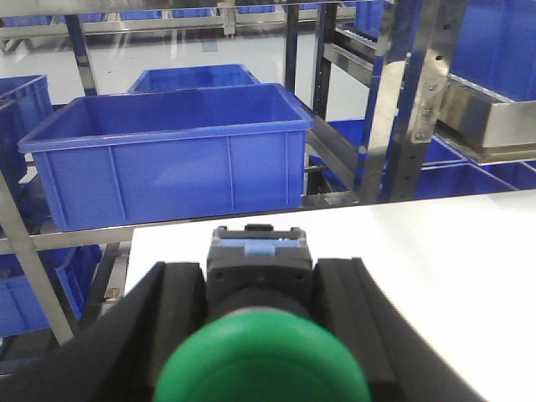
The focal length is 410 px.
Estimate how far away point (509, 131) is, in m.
0.624
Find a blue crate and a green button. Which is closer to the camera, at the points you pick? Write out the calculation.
Blue crate: at (135, 158), depth ~ 67.7 cm
Green button: at (260, 356), depth ~ 7.2 cm
Comparison: 7.2 < 67.7
Closer to the camera: green button
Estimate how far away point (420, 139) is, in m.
0.767
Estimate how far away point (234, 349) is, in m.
0.072
